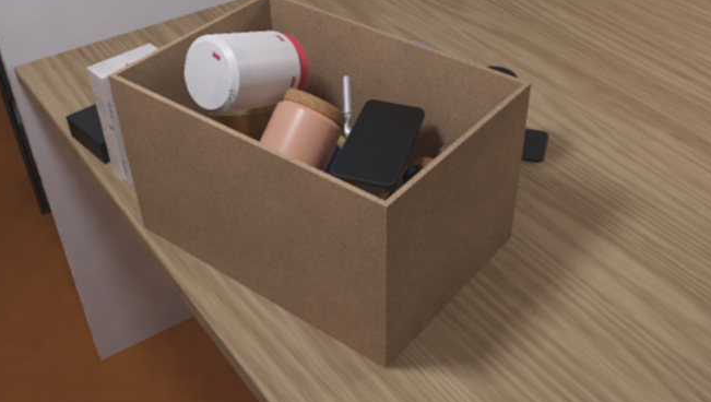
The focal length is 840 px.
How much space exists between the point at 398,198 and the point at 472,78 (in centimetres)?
24.7

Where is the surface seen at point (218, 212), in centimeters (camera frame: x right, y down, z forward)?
(-15.1, 1.3, 93.0)

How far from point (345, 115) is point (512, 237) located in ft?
0.854

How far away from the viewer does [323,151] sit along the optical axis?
37.52 inches

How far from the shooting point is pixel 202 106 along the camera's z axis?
947mm

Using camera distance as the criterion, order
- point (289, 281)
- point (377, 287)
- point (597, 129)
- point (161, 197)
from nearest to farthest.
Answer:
1. point (377, 287)
2. point (289, 281)
3. point (161, 197)
4. point (597, 129)

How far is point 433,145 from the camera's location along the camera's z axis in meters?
1.032

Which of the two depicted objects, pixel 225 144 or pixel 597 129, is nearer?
pixel 225 144

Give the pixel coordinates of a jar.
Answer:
[244, 70]

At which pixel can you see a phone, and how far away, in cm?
[378,144], 92.7 cm

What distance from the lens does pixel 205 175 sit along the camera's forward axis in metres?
0.907

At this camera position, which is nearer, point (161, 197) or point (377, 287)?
point (377, 287)

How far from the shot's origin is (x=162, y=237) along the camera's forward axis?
1.049m

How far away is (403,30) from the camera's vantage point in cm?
146.2

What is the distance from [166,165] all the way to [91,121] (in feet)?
0.984

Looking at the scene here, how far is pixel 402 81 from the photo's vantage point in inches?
39.73

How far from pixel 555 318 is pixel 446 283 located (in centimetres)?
12.9

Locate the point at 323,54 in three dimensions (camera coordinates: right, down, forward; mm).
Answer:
(-40, -186, 1071)

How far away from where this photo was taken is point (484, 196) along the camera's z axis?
36.03 inches
